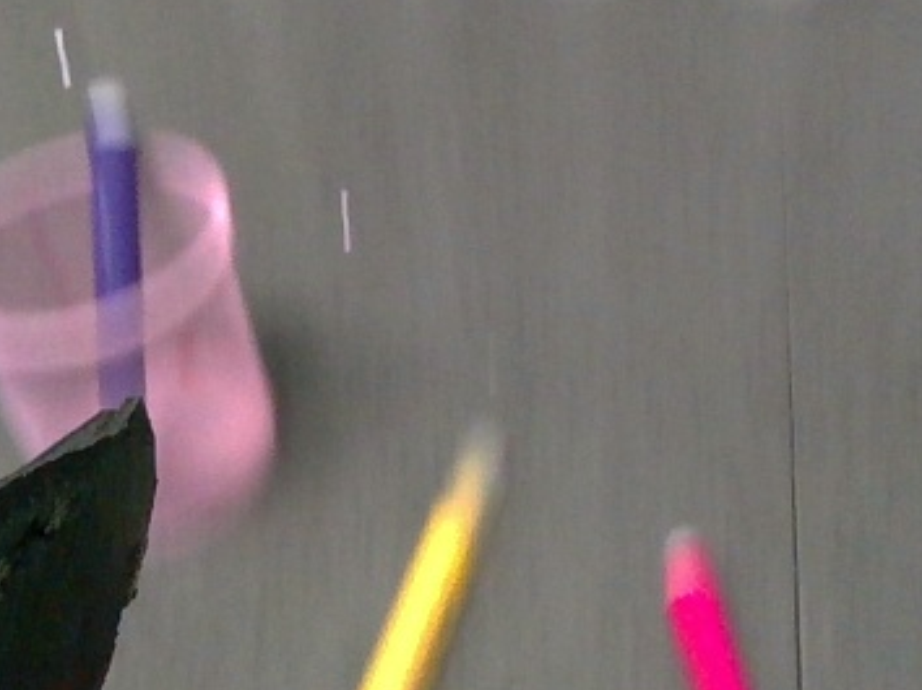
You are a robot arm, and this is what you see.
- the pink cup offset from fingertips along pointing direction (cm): 20.2
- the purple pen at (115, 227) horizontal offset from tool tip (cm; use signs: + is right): -12.5
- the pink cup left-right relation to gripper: left
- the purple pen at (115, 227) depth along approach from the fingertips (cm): 20.2
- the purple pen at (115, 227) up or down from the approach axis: down
